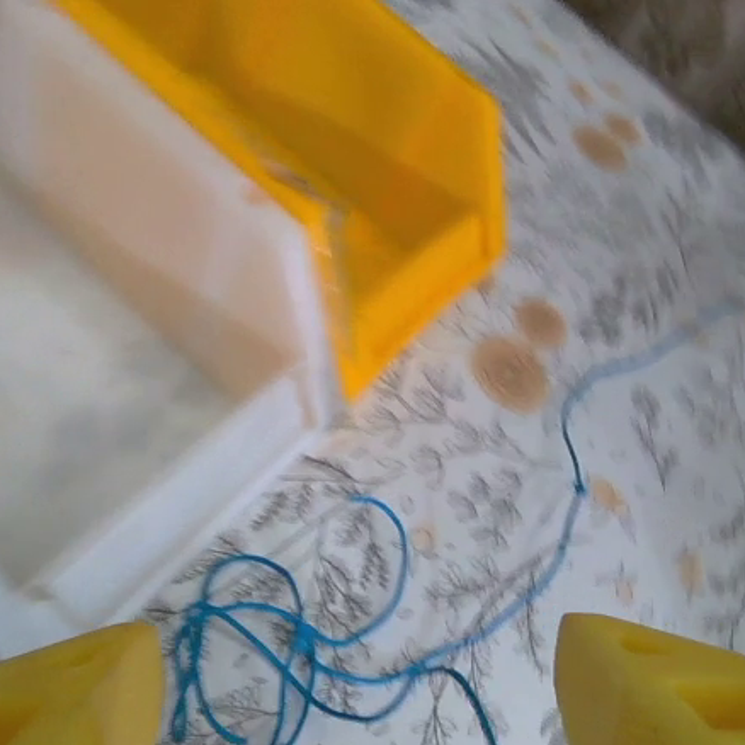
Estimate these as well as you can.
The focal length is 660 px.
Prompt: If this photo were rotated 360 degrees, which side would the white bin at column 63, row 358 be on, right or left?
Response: left

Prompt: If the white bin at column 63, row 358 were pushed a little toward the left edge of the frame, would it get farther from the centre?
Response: yes

